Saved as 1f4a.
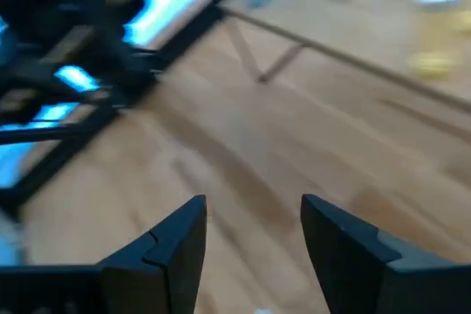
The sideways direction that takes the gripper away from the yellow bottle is left.
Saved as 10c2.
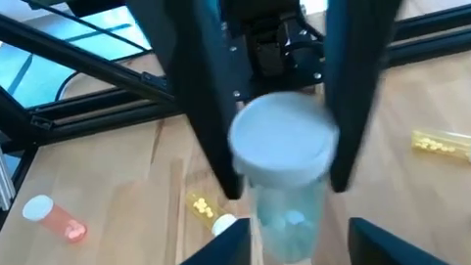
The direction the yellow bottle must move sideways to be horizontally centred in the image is left.
